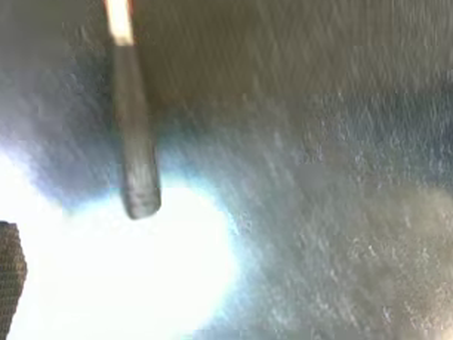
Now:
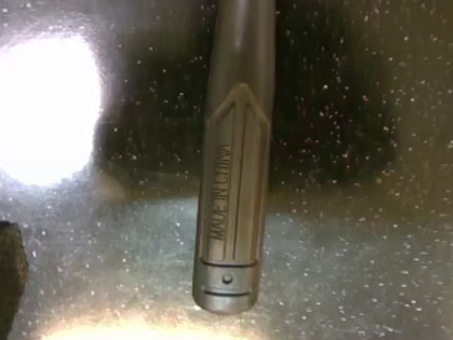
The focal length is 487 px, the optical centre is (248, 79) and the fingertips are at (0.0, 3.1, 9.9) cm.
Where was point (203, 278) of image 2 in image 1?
[127, 199]
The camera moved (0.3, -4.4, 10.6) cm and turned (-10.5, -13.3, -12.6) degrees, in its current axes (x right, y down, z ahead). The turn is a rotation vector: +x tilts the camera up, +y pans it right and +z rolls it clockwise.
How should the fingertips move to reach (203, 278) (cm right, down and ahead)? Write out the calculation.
Match in image 1: (127, 199)
Lens distortion: small
With the camera's turn undone = (127, 199) rotated by (10.5, 13.3, 12.6) degrees = (231, 90)
Shift in y = 90 - 278 = -188 px
Pixels from centre = 90 - 79 = 11 px
Depth = (focal length · move down - pixels from centre · move ahead) / shift = (487 · (-4.4) - 11 · 10.6) / (-188) = (-2142.8 - 116.6) / (-188) = -2259.4 / (-188) = 12.0 cm
Right of the camera = (x - centre x) · depth / focal length = (203 - 248) · 12.0 / 487 = -1.1 cm
Down from the camera = (y - centre y) · depth / focal length = (278 - 79) · 12.0 / 487 = 4.9 cm
From the fingertips = (right, down, depth) - fingertips = (-1.1, 4.9, 12.0) - (0.0, 3.1, 9.9) = (-1.1, 1.8, 2.1) cm
If I closed now, would that point be between the fingertips? no
